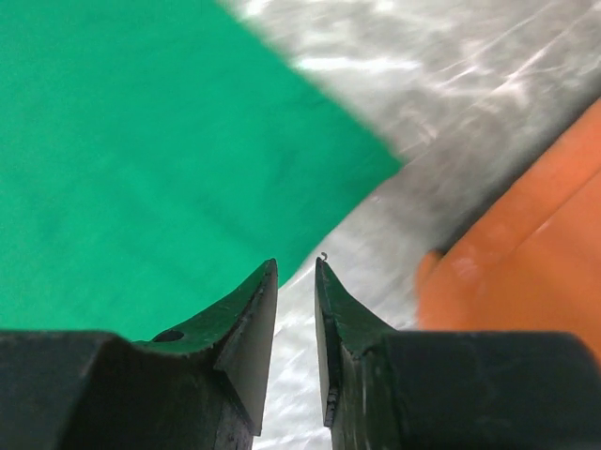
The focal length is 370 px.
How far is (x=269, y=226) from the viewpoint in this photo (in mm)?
237

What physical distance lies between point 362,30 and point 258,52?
0.053 m

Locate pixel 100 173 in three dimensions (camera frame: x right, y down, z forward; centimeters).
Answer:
(-11.7, -2.8, 20.7)

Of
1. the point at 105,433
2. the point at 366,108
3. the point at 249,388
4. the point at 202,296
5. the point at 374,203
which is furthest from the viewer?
the point at 202,296

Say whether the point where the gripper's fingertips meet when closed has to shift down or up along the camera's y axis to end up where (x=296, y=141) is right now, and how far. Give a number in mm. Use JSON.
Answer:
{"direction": "up", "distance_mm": 65}

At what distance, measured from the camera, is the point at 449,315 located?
214mm

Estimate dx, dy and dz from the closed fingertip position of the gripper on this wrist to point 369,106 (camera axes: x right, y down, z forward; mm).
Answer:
(39, -84, 56)

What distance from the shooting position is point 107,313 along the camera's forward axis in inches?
10.12

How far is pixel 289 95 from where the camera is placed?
0.648 ft

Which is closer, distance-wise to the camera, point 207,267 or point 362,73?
point 362,73

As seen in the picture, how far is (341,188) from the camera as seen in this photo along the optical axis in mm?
229

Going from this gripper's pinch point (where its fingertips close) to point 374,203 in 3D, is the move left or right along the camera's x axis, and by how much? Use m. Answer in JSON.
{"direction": "right", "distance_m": 0.048}

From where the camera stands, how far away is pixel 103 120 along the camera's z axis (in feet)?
0.632

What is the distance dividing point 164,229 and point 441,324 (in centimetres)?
17.8

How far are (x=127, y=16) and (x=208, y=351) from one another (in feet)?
0.569

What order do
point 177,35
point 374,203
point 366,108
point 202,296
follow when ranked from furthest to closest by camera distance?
point 202,296
point 374,203
point 366,108
point 177,35

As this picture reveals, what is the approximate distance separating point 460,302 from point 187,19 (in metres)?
0.206

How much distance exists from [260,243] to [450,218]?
0.129m

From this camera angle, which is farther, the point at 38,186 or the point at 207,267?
the point at 207,267

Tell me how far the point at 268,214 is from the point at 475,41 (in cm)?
15.1

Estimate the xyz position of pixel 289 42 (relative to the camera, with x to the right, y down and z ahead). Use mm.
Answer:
(-9, -91, 185)

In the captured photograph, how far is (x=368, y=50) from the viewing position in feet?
0.625

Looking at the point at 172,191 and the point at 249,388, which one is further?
the point at 172,191

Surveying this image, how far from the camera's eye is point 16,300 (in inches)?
9.57

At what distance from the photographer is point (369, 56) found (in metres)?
0.192

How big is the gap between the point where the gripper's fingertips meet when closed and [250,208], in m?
0.089

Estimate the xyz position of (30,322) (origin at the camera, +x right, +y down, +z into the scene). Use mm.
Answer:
(-193, 69, 253)
